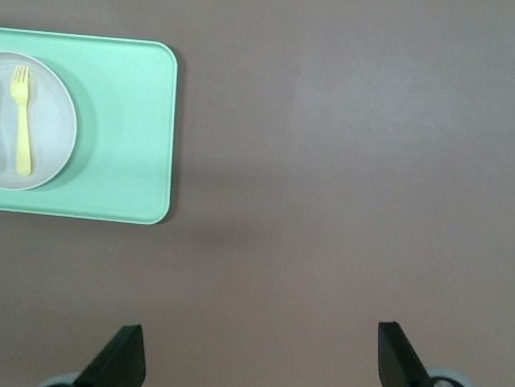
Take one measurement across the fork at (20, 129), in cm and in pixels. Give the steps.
Physical span ≈ 15.9 cm
Edge pixels: (19, 66), (22, 174)
Apparent span = √((22 - 19)² + (174 - 66)²) = 108 px
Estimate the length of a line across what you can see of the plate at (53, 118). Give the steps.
Physical span ≈ 20.0 cm
Edge pixels: (16, 54), (16, 189)
Apparent span = 189 - 54 = 135 px
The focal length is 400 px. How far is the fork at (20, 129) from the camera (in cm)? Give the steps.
Depth = focal length × physical span / apparent span = 400 × 15.9 / 108 = 58.9 cm
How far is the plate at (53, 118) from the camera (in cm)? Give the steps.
Depth = focal length × physical span / apparent span = 400 × 20.0 / 135 = 59.3 cm
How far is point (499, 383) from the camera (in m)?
0.63
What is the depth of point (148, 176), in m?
0.60
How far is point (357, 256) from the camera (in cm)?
60.6
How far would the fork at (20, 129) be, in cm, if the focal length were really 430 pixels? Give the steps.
Depth = focal length × physical span / apparent span = 430 × 15.9 / 108 = 63.3 cm
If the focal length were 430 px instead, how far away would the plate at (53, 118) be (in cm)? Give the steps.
Depth = focal length × physical span / apparent span = 430 × 20.0 / 135 = 63.7 cm
